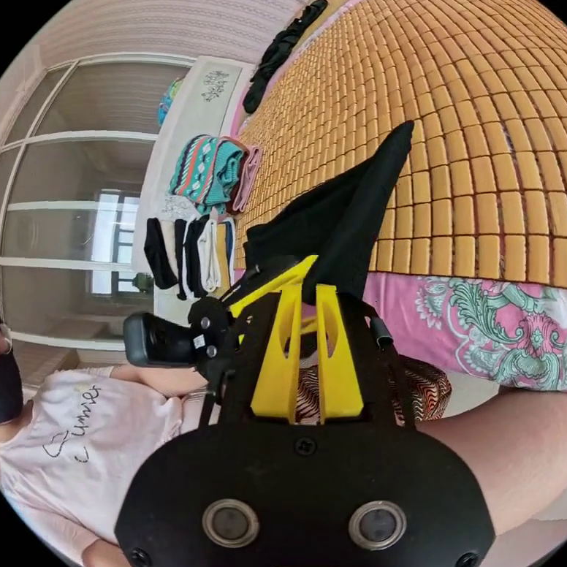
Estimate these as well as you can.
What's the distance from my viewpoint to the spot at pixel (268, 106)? Around 74.6 cm.
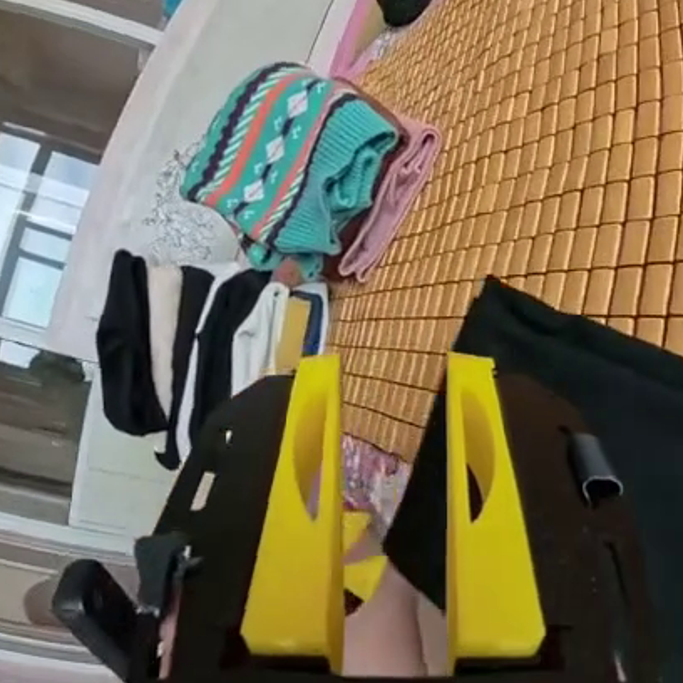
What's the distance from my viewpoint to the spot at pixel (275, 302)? Around 82.5 cm.
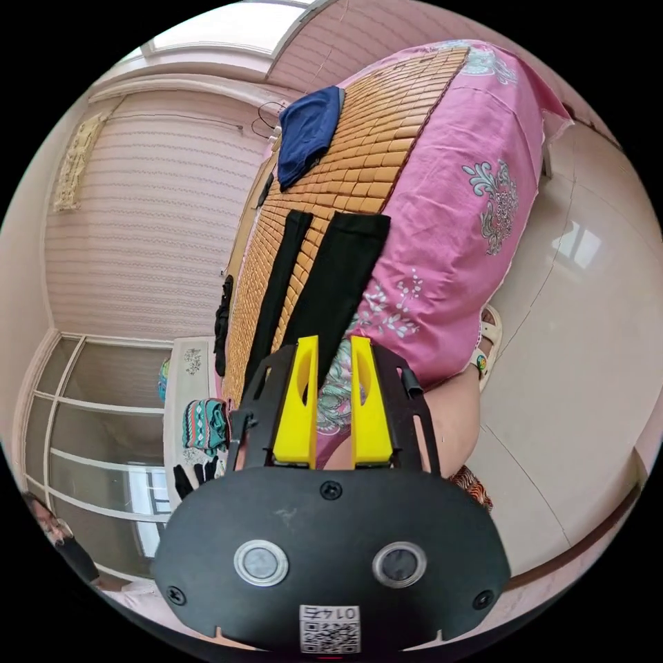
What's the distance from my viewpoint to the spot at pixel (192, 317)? Around 211.6 cm.
